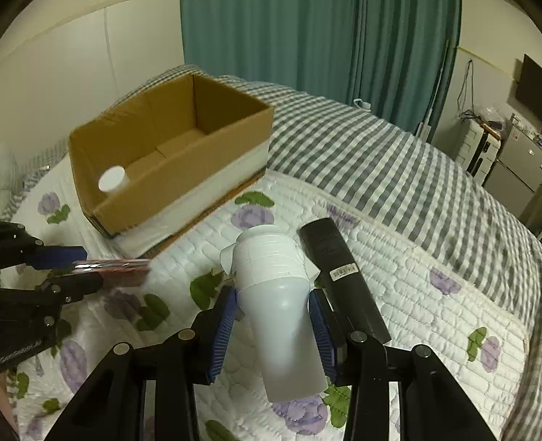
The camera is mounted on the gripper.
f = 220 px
What is the distance between the camera and the white plastic bottle at (276, 292)?
Options: 10 centimetres | 7 centimetres | 5 centimetres
10 centimetres
quick q: the grey checked blanket at (364, 150) farther from cam than the black remote at (340, 267)?
Options: No | Yes
Yes
Distance from the floral quilt at (418, 292) to point (324, 350)?
Options: 29 centimetres | 17 centimetres
17 centimetres
What's the range from the camera to point (177, 343)? Roughly is fine.
7 centimetres
Given point (123, 140) and the floral quilt at (418, 292), return the one closer to the camera.
Options: point (123, 140) | the floral quilt at (418, 292)
the floral quilt at (418, 292)
